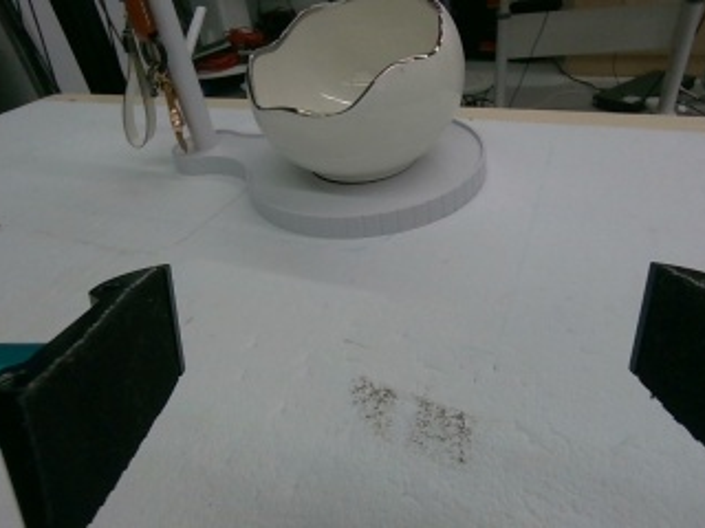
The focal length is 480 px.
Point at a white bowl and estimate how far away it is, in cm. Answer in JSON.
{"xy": [329, 86], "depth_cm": 34.7}
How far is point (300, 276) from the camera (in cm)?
26.2
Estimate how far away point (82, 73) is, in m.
1.270
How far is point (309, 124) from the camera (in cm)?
26.1
